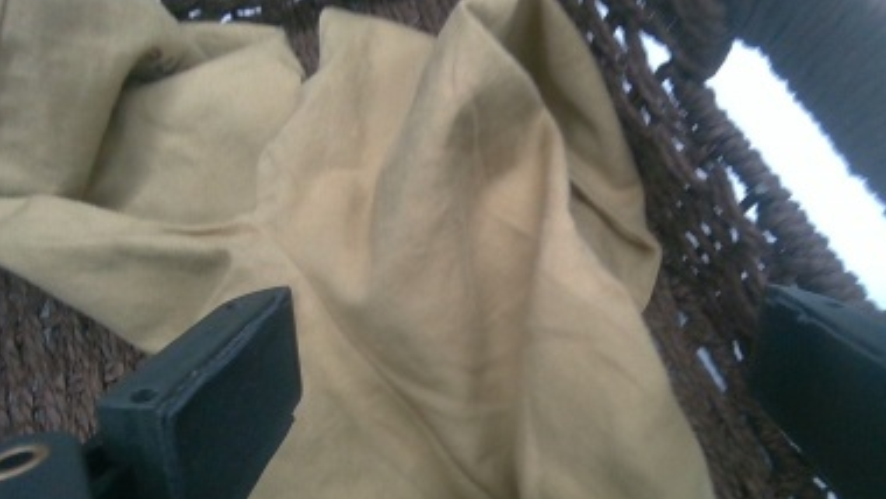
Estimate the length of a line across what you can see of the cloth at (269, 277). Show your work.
Physical size ≈ 19.7 cm
Edge pixels: (19, 277), (654, 277)
Size in the image = 654 - 19 = 635 px
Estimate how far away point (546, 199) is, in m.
0.14
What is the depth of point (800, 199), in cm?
13.3
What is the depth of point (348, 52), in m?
0.18
